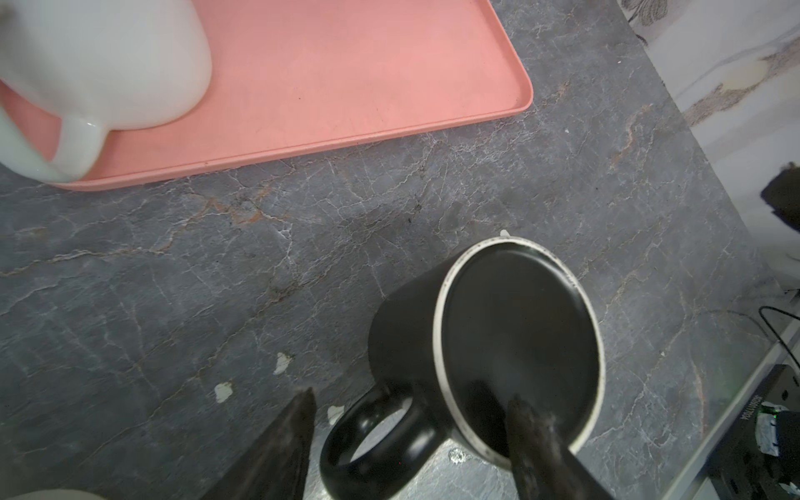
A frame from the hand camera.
### Counting objects from the left edge of the photo, would the white mug at pixel (109, 63) be counted before the handle at pixel (371, 478)?
Yes.

### Of the left or right border of the picture, which does the white mug at pixel (109, 63) sit nearer to?
Left.

### Scanning this photo from bottom to top, which of the handle at pixel (371, 478) or the white mug at pixel (109, 63) do you reach last?
The white mug.

### Viewing this photo on a small screen that starts at the top and scrolls down, which of the handle at pixel (371, 478) or the white mug at pixel (109, 63) comes into view last?
The handle.

